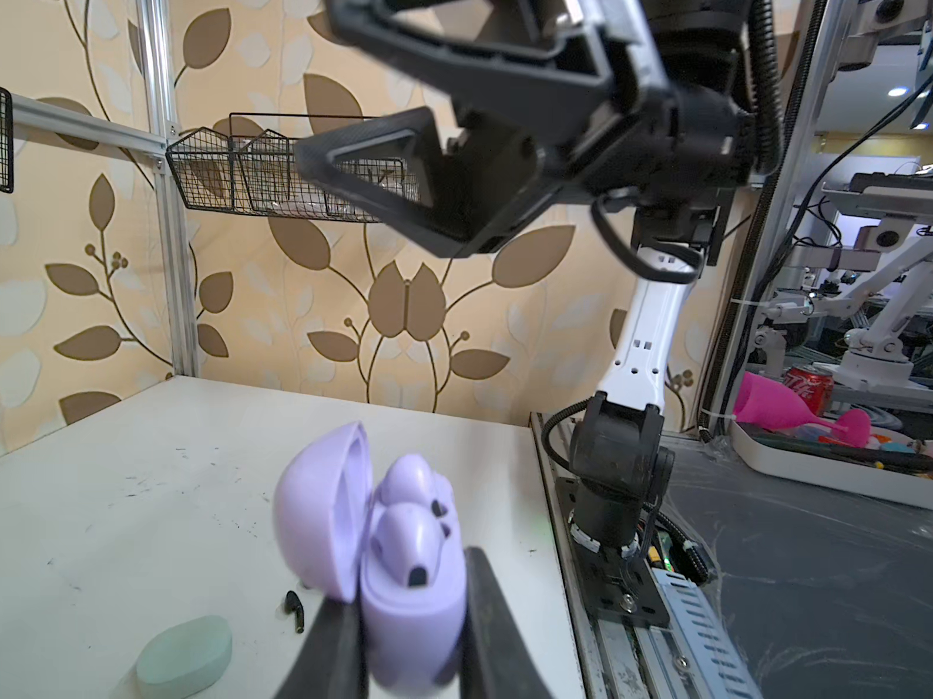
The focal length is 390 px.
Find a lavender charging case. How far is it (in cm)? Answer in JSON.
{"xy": [366, 541], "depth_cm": 7.8}
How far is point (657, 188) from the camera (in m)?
0.18
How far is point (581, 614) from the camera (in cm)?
35.1
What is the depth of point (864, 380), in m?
0.92
